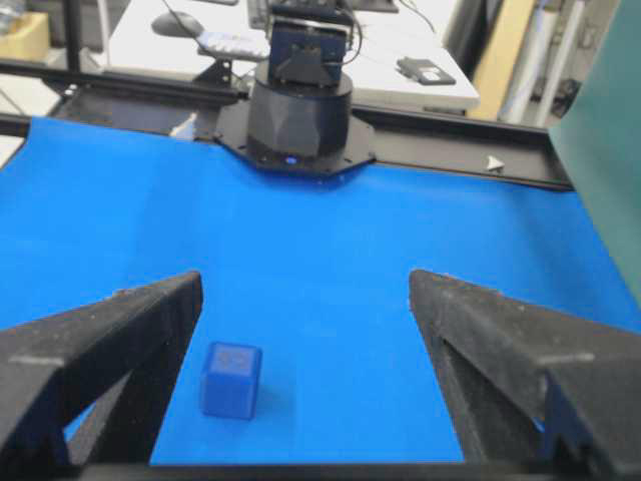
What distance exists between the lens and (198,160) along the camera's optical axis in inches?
29.92

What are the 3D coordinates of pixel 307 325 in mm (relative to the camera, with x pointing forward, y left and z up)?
(568, 8, -66)

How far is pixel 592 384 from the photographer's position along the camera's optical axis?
0.268 feet

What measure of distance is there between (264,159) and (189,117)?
6.90 inches

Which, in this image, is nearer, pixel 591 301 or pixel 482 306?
pixel 482 306

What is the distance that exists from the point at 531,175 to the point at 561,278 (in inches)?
8.96

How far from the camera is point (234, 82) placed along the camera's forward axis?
0.959 m

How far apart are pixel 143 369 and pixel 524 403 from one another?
73mm

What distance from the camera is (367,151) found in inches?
31.55

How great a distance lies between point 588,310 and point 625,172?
200 mm

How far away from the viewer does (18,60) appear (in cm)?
91.6

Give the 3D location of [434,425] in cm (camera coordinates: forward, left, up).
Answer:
(50.0, -9.0, -13.5)

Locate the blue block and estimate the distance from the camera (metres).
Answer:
[231, 379], 0.448 metres

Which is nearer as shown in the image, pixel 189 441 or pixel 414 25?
pixel 189 441

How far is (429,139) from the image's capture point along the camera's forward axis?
2.969 feet

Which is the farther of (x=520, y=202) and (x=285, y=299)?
(x=520, y=202)

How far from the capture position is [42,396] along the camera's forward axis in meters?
0.081

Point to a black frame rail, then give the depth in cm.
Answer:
(471, 161), 86.9 cm

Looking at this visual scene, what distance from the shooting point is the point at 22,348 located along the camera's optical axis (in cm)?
9.4
